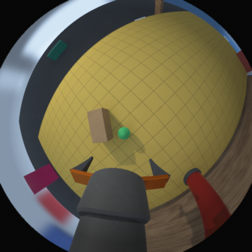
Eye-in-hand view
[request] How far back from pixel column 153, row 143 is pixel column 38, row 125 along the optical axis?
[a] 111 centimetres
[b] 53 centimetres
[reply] a
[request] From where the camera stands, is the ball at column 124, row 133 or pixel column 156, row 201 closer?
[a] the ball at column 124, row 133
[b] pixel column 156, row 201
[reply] a
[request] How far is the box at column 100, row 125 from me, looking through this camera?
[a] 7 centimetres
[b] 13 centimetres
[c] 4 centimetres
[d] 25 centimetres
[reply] d
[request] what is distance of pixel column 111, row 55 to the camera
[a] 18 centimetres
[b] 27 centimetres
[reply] b
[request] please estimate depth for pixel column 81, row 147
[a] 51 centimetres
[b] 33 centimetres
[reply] b
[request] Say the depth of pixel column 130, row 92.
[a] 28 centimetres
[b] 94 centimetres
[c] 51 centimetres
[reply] a
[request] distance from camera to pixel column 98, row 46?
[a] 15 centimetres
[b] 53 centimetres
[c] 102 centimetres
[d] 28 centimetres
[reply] d
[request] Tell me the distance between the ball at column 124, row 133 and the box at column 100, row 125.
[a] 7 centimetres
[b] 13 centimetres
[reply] a
